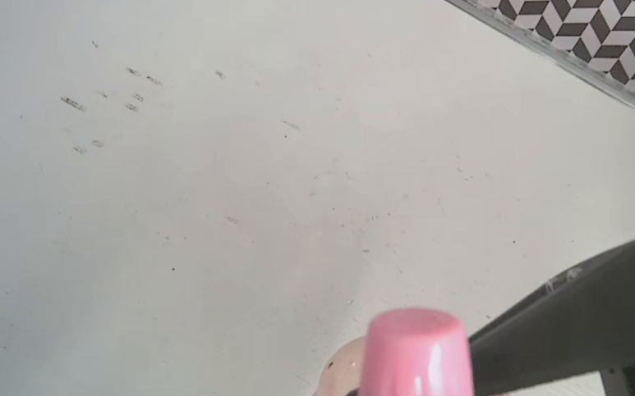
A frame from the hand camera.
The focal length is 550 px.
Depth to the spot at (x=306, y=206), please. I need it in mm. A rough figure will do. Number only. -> 452
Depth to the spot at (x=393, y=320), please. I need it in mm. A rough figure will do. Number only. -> 81
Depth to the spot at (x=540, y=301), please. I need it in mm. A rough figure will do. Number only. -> 112
